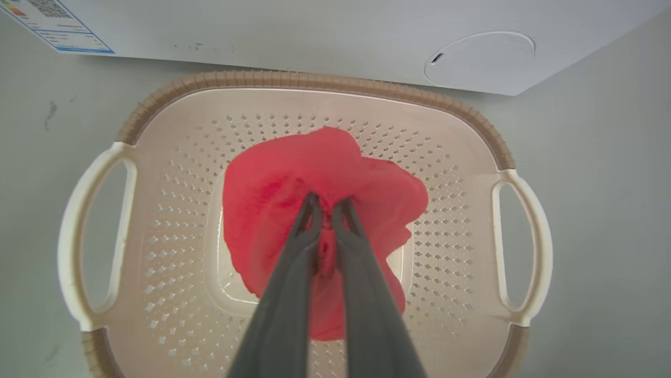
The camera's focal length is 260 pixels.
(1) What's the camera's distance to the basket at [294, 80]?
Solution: 20.6 centimeters, roughly.
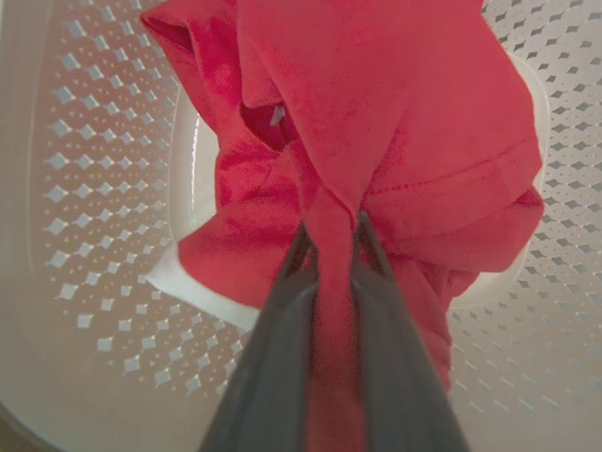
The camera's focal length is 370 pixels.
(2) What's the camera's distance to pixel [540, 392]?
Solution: 18.2 centimeters, roughly.
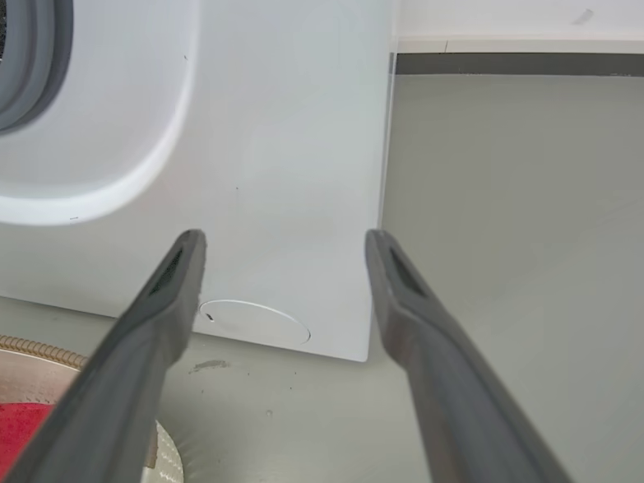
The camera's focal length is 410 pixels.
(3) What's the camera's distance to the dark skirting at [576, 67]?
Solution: 73.9 centimeters, roughly.
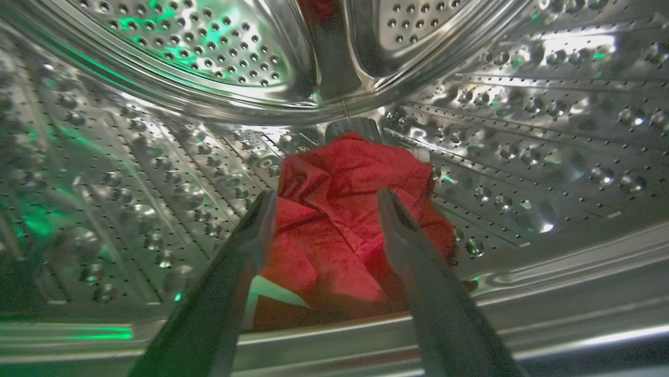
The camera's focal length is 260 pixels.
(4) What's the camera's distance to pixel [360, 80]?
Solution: 33.6 centimeters, roughly.
